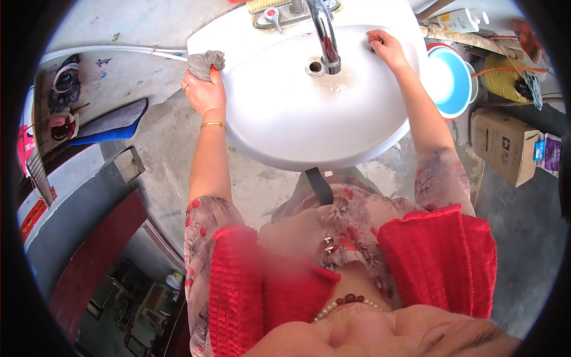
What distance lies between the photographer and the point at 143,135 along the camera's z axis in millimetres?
1142

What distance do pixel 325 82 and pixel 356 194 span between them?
0.325 meters

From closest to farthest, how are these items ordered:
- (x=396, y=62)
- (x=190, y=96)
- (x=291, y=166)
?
(x=396, y=62) < (x=190, y=96) < (x=291, y=166)

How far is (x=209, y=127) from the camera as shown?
0.320m

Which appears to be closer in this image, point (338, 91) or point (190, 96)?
point (190, 96)

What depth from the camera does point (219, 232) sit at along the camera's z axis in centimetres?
19.3

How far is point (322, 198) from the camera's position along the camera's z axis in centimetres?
33.2

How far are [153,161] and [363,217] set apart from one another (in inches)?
68.96

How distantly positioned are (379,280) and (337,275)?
0.050 metres

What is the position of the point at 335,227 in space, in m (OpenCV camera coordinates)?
(0.059, 0.072, 0.258)

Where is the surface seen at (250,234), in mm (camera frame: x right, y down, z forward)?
(-47, 60, 184)

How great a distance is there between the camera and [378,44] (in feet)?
0.974

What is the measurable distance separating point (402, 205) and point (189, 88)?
0.477 m

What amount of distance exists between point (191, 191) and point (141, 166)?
64.79 inches

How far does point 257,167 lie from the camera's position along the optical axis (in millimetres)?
1313

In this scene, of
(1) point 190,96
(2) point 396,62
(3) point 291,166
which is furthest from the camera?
(3) point 291,166

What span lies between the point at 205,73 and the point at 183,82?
60 millimetres

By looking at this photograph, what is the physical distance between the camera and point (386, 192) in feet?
4.532

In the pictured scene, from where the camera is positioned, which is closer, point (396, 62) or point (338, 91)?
point (396, 62)

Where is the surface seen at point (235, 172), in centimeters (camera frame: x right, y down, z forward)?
(-44.3, -4.0, 131.6)

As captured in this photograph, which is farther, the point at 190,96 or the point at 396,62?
the point at 190,96

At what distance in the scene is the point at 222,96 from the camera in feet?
1.111

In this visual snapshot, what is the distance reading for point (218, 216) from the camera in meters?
0.248
